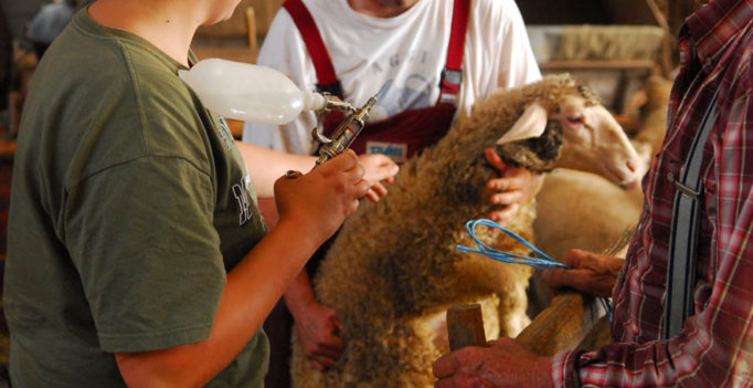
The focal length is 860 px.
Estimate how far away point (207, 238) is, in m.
1.109
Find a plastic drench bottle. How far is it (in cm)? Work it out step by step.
Location: (248, 92)
Endpoints: (178, 74), (321, 107)
Size in pixels = sqrt((321 - 178)**2 + (107 - 74)**2) = 147 px
Real size ~ 20.0 cm
Distance = focal length * real size / size in pixels = 860 * 20.0 / 147 = 117.0 cm
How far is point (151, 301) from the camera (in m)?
1.077
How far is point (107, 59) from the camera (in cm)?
109.6
